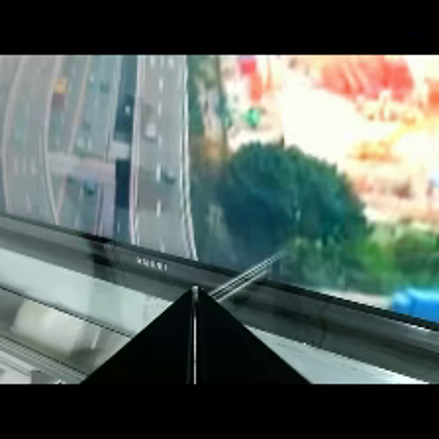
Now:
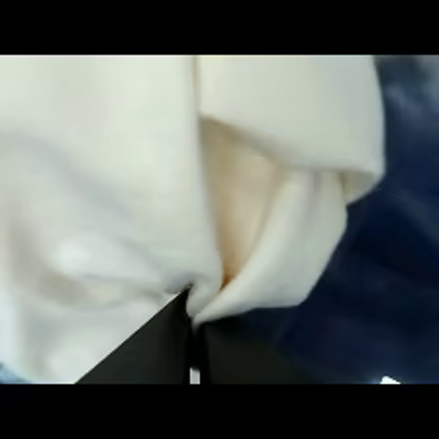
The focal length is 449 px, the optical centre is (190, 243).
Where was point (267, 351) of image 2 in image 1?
on the gripper
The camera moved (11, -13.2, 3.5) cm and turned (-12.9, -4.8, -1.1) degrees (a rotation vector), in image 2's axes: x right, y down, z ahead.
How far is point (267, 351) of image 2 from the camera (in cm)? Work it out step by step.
In image 1: it moves with the camera, so can't triangulate
Depth by eye ≈ 13.8 cm
